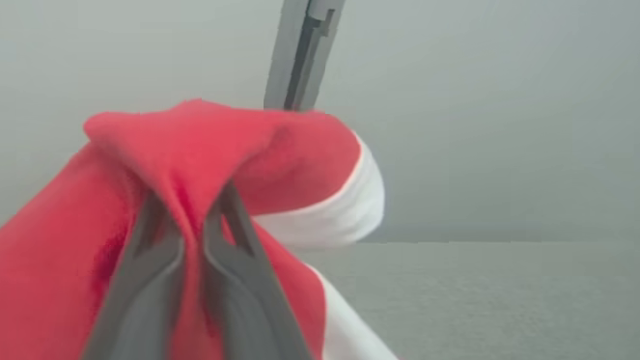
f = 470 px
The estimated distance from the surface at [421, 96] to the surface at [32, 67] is 50 cm.
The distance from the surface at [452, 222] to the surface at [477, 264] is 38 cm.
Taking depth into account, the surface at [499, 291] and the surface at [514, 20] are 37 cm apart.
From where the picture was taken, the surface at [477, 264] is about 50 cm away.
